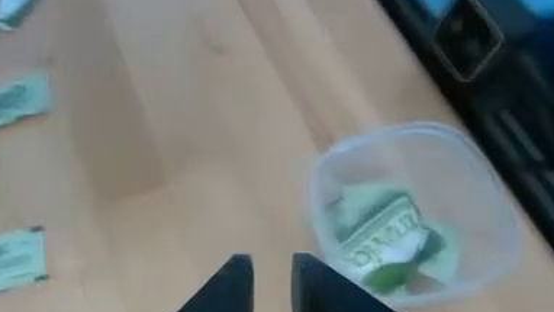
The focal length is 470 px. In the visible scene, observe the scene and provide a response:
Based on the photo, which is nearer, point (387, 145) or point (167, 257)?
point (167, 257)

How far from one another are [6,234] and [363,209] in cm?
20.5

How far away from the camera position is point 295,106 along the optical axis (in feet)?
1.046

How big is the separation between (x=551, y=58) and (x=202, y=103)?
24.5 cm

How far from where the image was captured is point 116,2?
1.165 feet

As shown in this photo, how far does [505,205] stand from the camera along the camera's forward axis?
0.297m

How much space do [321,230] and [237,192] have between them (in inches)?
2.19

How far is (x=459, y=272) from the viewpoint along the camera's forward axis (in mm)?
271

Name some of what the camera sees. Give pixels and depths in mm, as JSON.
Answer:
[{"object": "bin", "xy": [415, 216], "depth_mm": 242}]

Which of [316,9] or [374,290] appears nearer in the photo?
[374,290]

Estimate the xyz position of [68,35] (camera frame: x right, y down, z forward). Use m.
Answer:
(-0.154, -0.089, 0.336)

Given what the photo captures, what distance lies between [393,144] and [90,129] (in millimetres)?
196

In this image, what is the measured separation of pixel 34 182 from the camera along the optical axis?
0.905ft

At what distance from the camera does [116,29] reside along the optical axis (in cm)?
34.1

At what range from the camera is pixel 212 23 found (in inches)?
13.80

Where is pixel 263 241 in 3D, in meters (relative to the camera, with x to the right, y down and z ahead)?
(-0.008, 0.049, 0.270)

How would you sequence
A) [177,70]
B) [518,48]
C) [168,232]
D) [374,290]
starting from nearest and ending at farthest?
[374,290], [168,232], [518,48], [177,70]

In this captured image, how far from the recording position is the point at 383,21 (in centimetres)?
36.3
